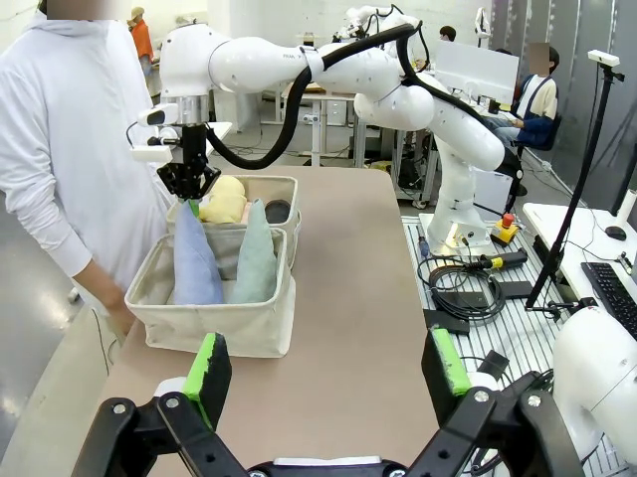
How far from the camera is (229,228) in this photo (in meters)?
0.720

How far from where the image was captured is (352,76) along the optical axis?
0.635m

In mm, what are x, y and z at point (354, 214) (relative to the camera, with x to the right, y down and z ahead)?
(101, -81, 1006)

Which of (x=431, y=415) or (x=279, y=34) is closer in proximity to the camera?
(x=431, y=415)

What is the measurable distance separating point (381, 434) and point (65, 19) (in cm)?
95.8

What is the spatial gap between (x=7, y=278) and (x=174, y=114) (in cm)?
248.0

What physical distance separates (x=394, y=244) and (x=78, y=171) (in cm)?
75.3

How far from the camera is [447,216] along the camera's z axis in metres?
1.078

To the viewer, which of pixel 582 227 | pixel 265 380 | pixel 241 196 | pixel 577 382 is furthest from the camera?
pixel 582 227

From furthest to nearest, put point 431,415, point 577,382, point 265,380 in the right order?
point 265,380 > point 431,415 > point 577,382

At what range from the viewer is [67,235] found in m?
0.606

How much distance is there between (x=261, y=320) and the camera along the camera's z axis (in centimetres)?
56.2

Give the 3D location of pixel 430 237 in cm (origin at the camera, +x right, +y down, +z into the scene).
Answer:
(36.6, -1.9, 114.4)

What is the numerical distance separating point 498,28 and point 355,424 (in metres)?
6.115

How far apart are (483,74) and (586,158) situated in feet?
6.571

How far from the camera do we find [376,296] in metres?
0.751

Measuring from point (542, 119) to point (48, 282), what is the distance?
3.964 m

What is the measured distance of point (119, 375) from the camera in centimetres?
56.6

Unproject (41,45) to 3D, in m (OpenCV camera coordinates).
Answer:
(-0.524, -0.374, 0.456)

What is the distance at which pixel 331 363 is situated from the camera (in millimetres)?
615

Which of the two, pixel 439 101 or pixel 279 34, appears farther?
pixel 279 34

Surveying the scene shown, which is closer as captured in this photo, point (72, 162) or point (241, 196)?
point (72, 162)

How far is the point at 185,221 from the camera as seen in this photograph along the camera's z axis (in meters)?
0.630
